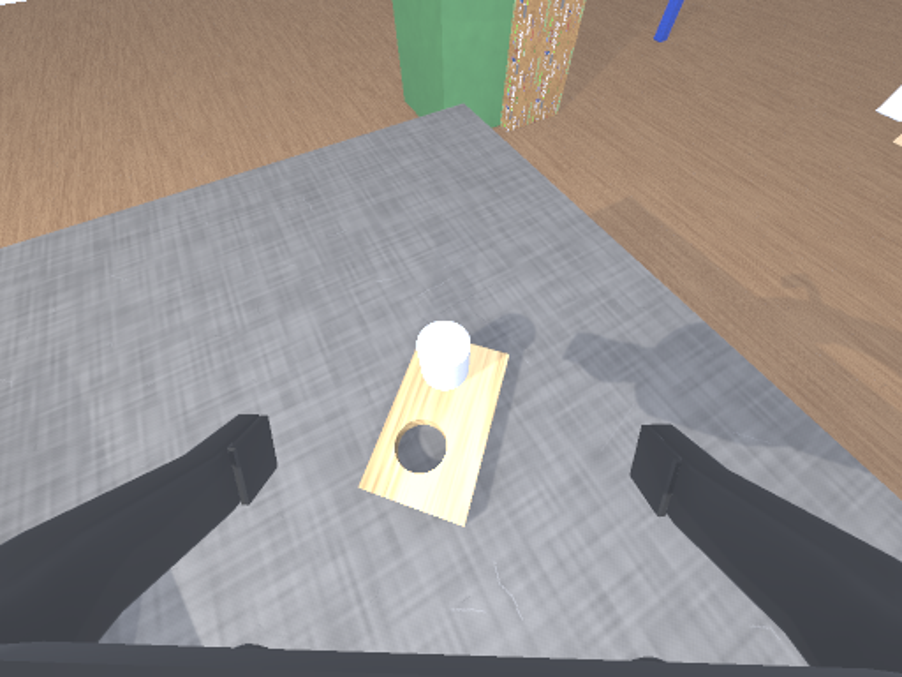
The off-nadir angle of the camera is 29°.
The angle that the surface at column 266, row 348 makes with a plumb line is 90°.
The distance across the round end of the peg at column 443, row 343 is 3.3 centimeters.
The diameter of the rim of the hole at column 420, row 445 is 3.3 centimeters.
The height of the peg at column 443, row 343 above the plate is 3.7 centimeters.
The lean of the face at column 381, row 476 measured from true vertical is 90°.
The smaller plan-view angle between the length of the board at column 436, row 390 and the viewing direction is 19°.
